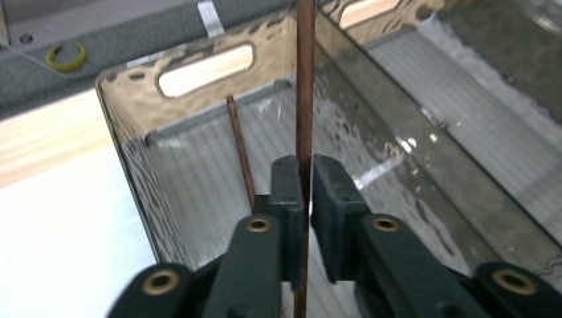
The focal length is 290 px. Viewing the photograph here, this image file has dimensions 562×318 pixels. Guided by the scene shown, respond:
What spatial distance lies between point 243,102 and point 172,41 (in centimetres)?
115.9

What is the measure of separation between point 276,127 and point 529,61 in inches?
9.20

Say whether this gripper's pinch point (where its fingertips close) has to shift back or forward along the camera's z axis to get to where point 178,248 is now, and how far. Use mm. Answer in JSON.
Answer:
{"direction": "forward", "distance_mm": 75}

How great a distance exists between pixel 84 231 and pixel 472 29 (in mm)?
398

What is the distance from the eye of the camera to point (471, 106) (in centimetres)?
28.5

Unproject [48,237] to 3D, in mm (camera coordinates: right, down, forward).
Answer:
(-178, 60, 218)

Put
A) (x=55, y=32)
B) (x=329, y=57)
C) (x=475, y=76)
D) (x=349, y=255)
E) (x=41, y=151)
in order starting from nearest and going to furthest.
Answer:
(x=349, y=255), (x=329, y=57), (x=41, y=151), (x=475, y=76), (x=55, y=32)

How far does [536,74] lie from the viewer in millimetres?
254

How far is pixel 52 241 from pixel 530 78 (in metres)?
0.426

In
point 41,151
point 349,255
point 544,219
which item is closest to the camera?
point 349,255

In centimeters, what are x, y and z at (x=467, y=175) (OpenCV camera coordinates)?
(11.6, 1.0, 17.8)

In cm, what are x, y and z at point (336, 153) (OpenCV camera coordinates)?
(4.9, -0.6, 25.4)

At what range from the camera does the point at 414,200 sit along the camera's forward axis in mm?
187

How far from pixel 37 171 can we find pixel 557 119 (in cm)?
46.7

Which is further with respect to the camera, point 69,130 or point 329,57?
point 69,130

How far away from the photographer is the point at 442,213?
0.168m

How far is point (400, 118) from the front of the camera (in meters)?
0.209

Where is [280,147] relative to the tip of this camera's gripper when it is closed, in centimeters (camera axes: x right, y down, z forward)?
(-1.0, -1.8, 14.3)

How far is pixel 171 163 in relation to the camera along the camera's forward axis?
246 millimetres

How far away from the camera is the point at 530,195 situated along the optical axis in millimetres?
242

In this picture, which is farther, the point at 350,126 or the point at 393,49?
the point at 393,49

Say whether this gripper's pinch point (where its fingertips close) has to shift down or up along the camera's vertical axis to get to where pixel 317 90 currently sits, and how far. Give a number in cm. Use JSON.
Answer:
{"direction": "up", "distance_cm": 6.5}

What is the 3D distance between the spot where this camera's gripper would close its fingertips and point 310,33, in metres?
0.053

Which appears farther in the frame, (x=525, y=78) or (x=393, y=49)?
(x=393, y=49)

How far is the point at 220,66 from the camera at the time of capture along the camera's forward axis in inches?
9.52

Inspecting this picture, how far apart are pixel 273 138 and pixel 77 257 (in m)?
0.178

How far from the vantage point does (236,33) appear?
0.218 meters
